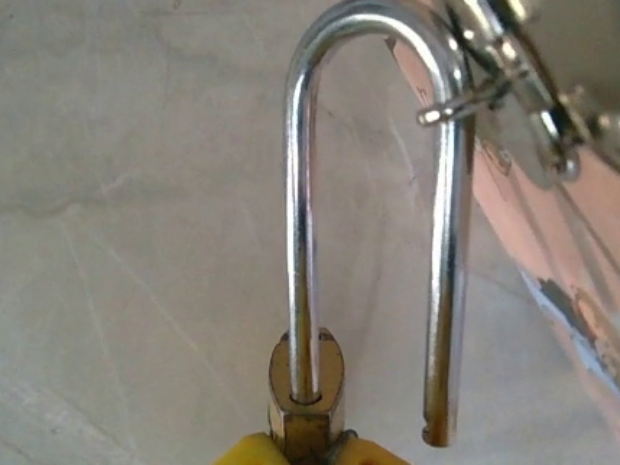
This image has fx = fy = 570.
Not the pixel distance, the real one: how far is the point at 6,267 from the point at 304,192 in cm?

7.8 centimeters

Not the pixel distance, the real one: how far is the point at 187,315 from the point at 328,292 in cm?

3.0 centimeters

Not the pixel distance, the real one: how far is the point at 392,233 from the point at 308,161 in cm?

4.6 centimeters

Tell me which of the point at 392,233 and the point at 308,161 sits nearer to the lens.

the point at 308,161

From this vantage point, how far off is the point at 187,315 in cm?

11.9 centimeters

